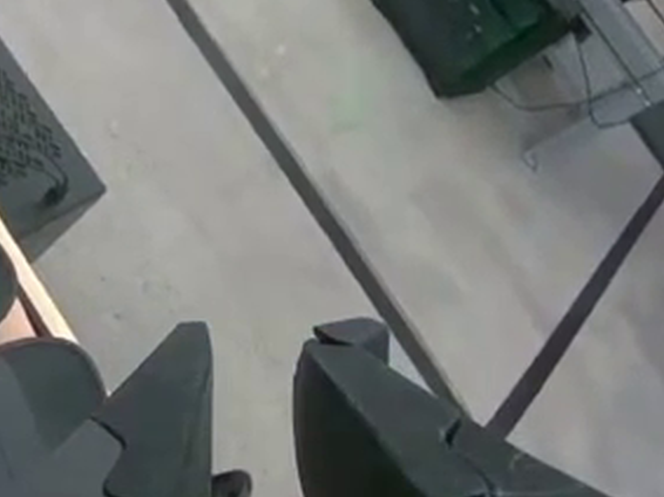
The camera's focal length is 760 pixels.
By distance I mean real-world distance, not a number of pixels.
**Question:** What distance is there between the spot at (242, 320) and the spot at (493, 303)?
**Answer:** Approximately 99cm

**Question:** Of the spot at (242, 320) and the spot at (446, 167), which lies nearer to the camera?
**Answer:** The spot at (242, 320)

**Question:** At what distance from the camera does the spot at (381, 120) appear?
**Answer:** Approximately 251cm

**Question:** Measure the spot at (545, 36) to the spot at (29, 139), straight line.
**Answer:** Approximately 212cm

**Question:** the depth at the spot at (296, 200)?
**Answer:** Approximately 209cm

